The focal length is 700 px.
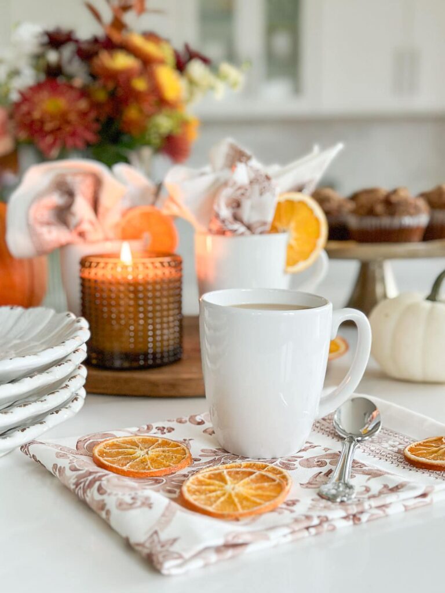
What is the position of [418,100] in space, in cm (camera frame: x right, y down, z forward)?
(105, -105, 376)

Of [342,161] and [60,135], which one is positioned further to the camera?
[342,161]

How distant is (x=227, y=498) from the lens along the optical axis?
52 cm

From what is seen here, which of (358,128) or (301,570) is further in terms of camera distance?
(358,128)

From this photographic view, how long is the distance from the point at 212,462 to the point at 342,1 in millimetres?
3354

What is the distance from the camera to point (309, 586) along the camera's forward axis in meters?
0.44

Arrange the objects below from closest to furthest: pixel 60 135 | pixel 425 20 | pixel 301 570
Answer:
pixel 301 570, pixel 60 135, pixel 425 20

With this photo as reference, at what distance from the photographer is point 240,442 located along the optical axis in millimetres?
630

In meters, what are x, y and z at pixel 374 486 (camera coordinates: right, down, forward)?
(0.12, 0.15, 0.56)

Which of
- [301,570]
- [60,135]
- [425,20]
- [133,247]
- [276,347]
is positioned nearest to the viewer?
[301,570]

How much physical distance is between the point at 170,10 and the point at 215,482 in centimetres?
321

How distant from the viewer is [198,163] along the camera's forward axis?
4.06 metres

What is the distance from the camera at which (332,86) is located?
3594 millimetres

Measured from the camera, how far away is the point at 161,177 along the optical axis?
367cm

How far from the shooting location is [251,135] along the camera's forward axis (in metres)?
4.11

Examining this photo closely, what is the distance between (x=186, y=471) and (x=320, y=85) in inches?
129

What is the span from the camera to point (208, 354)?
25.2 inches

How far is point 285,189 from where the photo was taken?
103 centimetres

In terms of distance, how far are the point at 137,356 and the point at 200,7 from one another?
9.54 feet

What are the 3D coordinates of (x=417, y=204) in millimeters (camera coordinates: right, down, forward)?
(408, -192, 1464)

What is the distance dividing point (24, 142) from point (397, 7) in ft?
9.43

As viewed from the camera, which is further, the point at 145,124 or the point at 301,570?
the point at 145,124

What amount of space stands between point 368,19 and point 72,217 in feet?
10.1
